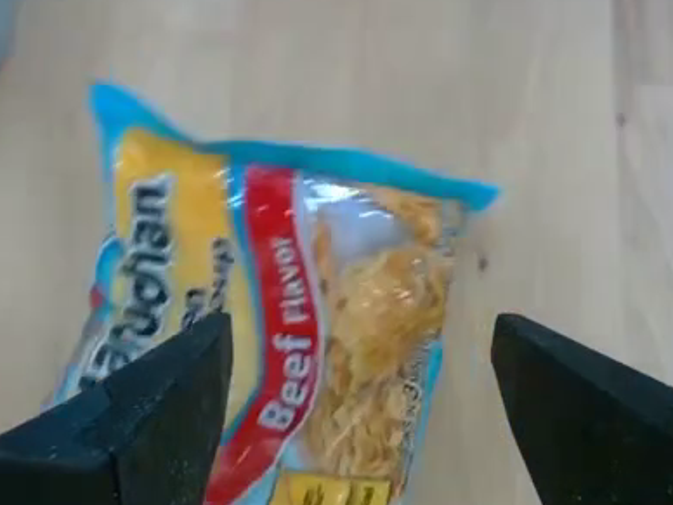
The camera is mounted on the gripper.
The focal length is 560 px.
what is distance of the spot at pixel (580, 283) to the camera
approx. 19.8 centimetres
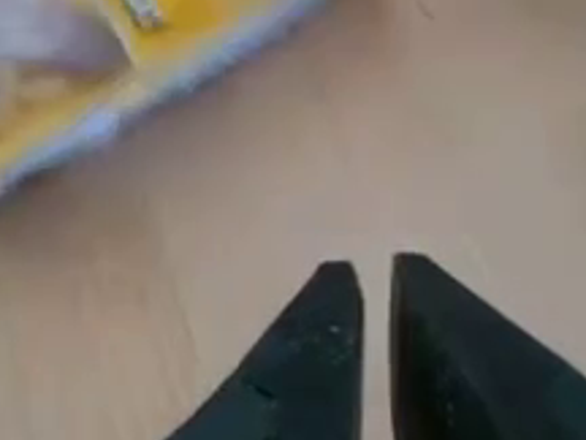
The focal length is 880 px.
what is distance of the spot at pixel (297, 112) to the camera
approx. 16.0 centimetres
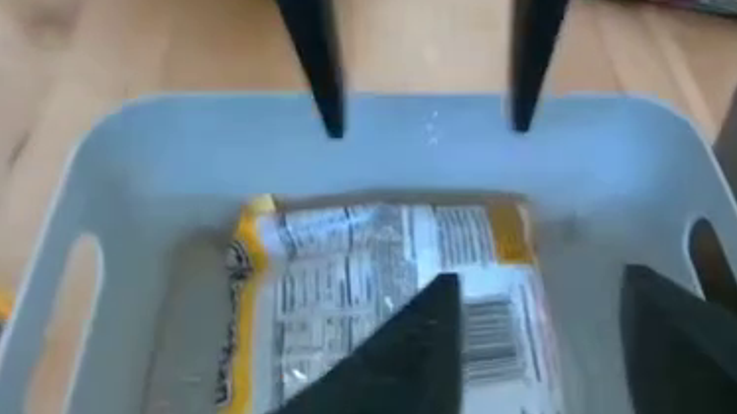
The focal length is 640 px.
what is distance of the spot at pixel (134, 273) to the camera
approx. 26.6 centimetres
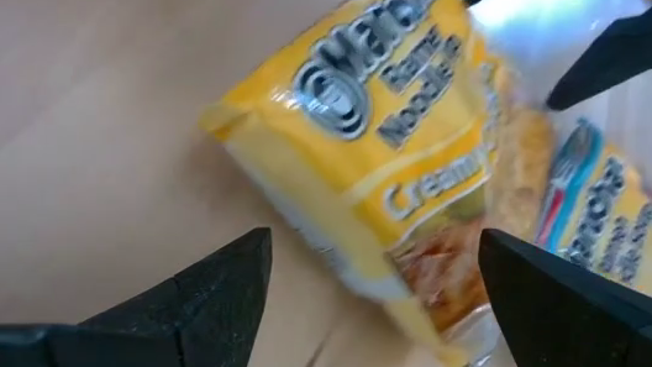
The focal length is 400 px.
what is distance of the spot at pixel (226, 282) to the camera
approx. 7.6 centimetres
